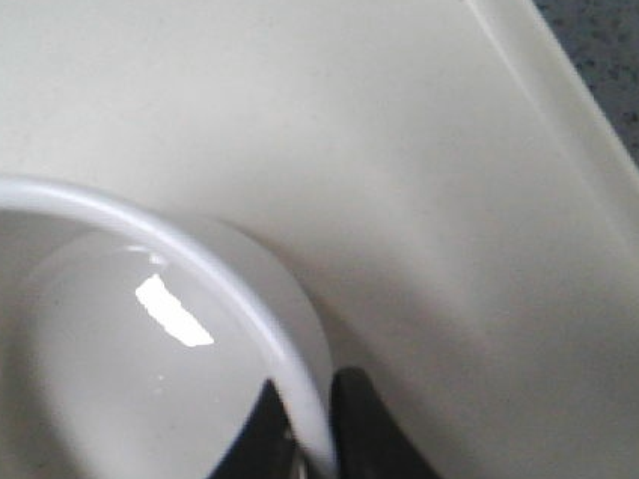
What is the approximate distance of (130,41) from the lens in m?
0.19

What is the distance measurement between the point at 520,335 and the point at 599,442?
3.3 centimetres

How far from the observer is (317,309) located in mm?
189

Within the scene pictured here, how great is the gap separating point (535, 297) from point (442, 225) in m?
0.03

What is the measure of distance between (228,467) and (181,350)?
0.09 meters

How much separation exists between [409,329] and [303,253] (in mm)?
33

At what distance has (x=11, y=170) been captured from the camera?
0.19 meters

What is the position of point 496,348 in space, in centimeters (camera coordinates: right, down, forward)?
(4.5, 2.8, 19.1)

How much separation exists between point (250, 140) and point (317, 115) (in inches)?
0.72

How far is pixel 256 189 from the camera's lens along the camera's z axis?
189mm

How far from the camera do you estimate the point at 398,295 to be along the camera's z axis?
7.49 inches

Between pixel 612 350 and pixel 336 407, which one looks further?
pixel 612 350

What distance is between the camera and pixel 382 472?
0.274 ft

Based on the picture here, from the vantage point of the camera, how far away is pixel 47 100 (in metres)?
0.19

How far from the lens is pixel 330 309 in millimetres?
189

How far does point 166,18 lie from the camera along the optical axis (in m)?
0.19

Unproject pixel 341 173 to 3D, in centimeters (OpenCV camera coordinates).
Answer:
(0.6, -1.7, 19.0)

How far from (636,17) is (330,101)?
8.3cm

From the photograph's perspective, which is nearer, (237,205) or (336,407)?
(336,407)

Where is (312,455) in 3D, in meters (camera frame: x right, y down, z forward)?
(-0.001, 0.027, 0.093)
